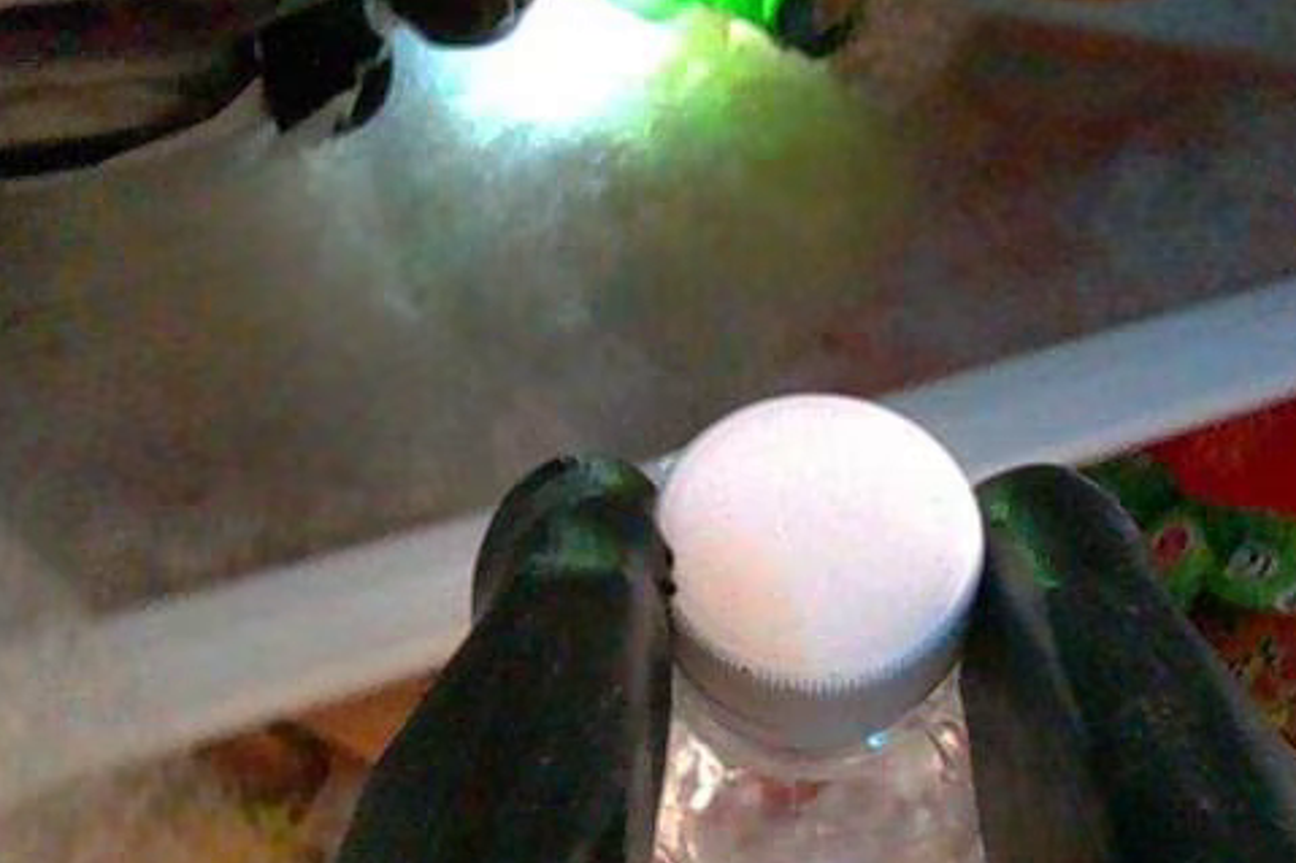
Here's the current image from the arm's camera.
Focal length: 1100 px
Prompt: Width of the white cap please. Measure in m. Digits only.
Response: 0.025

